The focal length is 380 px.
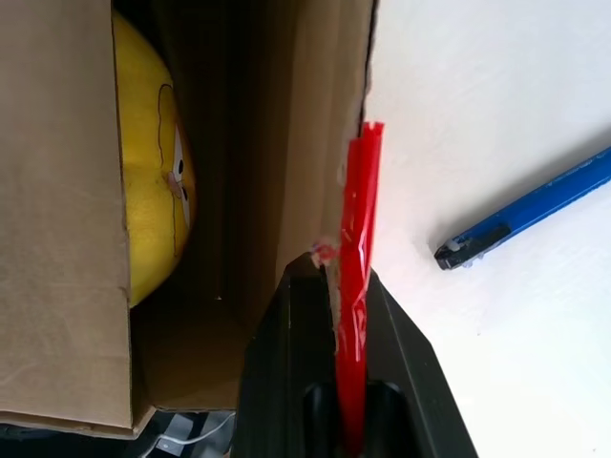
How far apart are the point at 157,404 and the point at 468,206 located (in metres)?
0.162

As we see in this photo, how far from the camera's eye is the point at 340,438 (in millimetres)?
61

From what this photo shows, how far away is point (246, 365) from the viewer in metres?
0.062

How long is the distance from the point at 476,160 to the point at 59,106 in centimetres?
17.5

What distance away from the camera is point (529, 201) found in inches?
7.00

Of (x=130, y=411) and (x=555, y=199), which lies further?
(x=555, y=199)

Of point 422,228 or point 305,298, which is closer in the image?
point 305,298

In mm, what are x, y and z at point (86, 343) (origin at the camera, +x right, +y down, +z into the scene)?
(-46, 26, 83)

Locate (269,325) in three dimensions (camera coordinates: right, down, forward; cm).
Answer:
(-0.5, 1.7, 6.7)

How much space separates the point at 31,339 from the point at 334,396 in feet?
0.227

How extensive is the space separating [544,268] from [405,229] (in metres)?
0.081

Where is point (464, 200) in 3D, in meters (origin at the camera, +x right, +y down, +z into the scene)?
(0.084, -0.013, 0.188)

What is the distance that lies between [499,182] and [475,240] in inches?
1.36

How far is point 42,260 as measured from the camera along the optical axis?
78 mm

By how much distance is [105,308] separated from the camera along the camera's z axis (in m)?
0.080

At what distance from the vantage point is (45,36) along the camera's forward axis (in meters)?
0.065

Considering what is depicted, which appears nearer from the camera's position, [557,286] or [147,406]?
[147,406]

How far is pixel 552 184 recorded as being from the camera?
179 millimetres

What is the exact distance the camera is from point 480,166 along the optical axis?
0.605 feet

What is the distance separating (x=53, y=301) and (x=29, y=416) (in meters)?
0.028

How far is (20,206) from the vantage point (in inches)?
2.85
